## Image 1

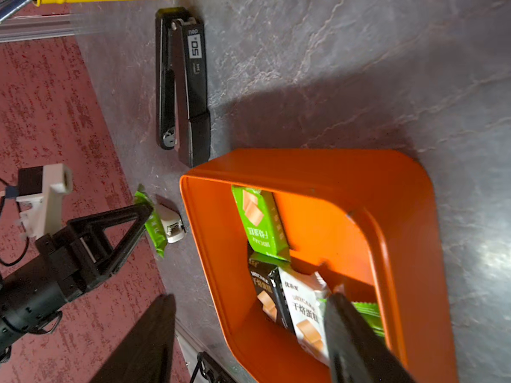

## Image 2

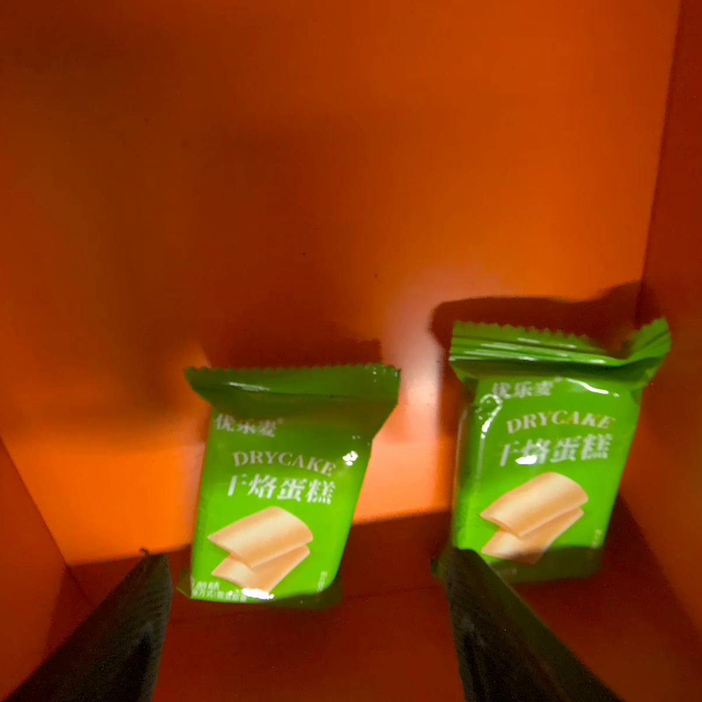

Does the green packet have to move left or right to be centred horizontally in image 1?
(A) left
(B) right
(B)
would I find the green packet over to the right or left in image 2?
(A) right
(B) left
(A)
